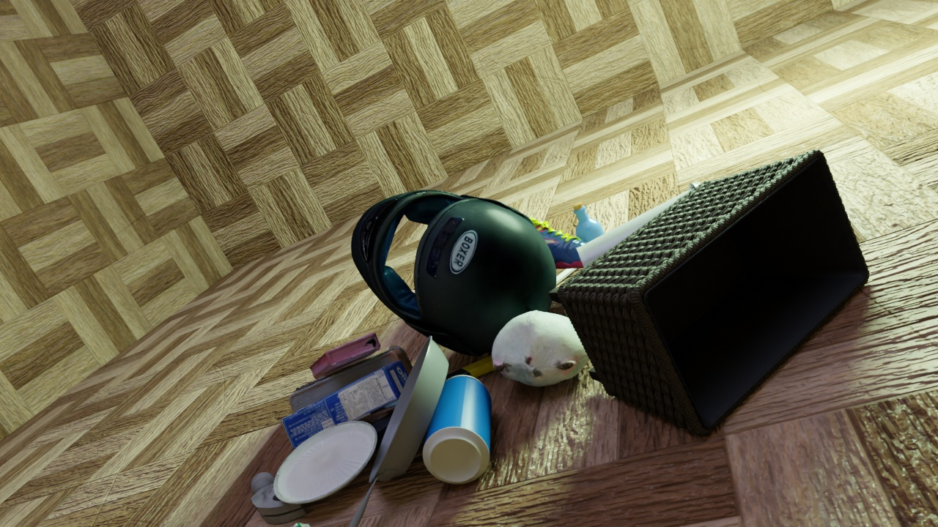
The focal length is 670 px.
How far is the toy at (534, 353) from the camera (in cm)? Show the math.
Opposite edges: (490, 353), (587, 353)
Real size parallel to the image plane ≈ 13.5 cm
Size in the image = 587 - 490 = 97 px
Distance from the camera = focal length * real size / size in the image = 670 * 13.5 / 97 = 93.2 cm
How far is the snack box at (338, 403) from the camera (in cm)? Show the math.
Opposite edges: (287, 435), (407, 376)
Real size parallel to the image plane ≈ 21.0 cm
Size in the image = sqrt((407 - 287)^2 + (435 - 376)^2) = 134 px
Distance from the camera = focal length * real size / size in the image = 670 * 21.0 / 134 = 105.0 cm
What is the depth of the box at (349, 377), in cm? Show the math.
Opposite edges: (289, 398), (408, 357)
Real size parallel to the image plane ≈ 21.1 cm
Size in the image = sqrt((408 - 289)^2 + (398 - 357)^2) = 126 px
Distance from the camera = focal length * real size / size in the image = 670 * 21.1 / 126 = 112.2 cm
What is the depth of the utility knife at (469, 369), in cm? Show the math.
Opposite edges: (385, 409), (492, 360)
Real size parallel to the image plane ≈ 18.6 cm
Size in the image = sqrt((492 - 385)^2 + (409 - 360)^2) = 118 px
Distance from the camera = focal length * real size / size in the image = 670 * 18.6 / 118 = 105.6 cm
